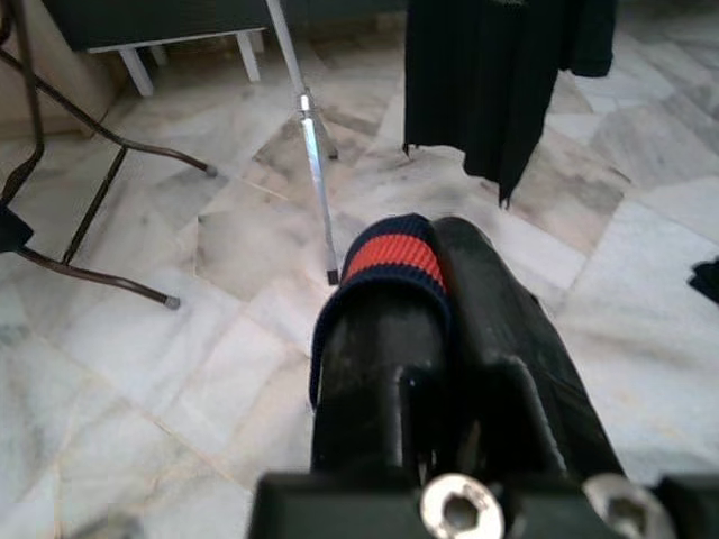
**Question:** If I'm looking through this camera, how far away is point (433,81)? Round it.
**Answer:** approx. 87 centimeters

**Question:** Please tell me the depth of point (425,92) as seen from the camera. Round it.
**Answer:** approx. 90 centimeters

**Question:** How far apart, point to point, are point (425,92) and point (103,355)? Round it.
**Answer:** approx. 85 centimeters

